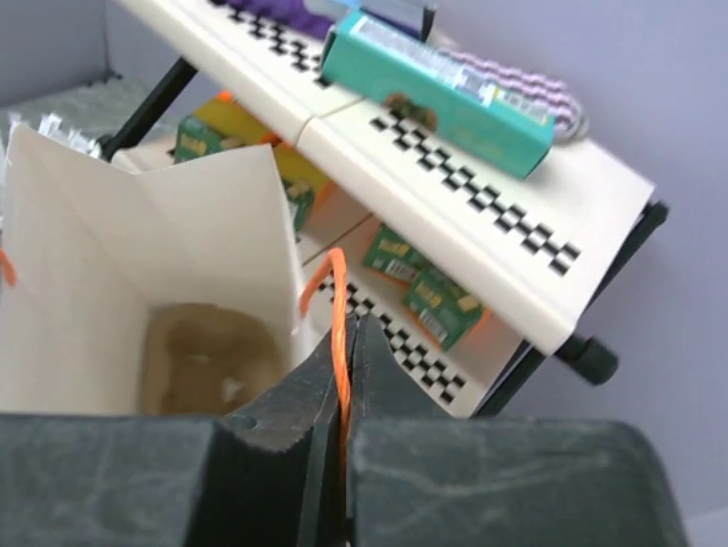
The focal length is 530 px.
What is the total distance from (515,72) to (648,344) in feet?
1.124

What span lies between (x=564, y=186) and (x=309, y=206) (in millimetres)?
265

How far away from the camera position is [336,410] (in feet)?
0.272

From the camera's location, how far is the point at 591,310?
62.0 centimetres

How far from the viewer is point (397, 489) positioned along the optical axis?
3.2cm

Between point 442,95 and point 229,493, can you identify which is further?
point 442,95

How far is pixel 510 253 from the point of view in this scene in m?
0.359

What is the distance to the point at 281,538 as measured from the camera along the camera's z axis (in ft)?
0.178

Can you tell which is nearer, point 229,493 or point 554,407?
point 229,493

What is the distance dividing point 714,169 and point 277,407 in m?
0.519

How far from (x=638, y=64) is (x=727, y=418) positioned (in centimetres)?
39.7

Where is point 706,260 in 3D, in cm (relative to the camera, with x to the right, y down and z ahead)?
(33.7, -1.3, 50.4)

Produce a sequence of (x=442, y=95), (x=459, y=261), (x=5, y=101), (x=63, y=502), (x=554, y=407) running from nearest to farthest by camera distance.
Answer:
(x=63, y=502), (x=459, y=261), (x=442, y=95), (x=554, y=407), (x=5, y=101)

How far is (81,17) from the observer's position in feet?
2.901

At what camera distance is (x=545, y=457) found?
32 mm

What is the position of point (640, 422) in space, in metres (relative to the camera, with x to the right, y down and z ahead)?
(0.348, 0.187, 0.650)

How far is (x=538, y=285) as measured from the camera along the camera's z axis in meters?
0.346

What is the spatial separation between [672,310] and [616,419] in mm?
193

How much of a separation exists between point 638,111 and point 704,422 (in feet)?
1.204

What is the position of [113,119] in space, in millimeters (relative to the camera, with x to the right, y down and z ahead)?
(-437, -270, 913)

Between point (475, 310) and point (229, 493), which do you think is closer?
point (229, 493)

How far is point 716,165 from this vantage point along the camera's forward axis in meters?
0.461

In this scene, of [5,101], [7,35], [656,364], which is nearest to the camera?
[656,364]
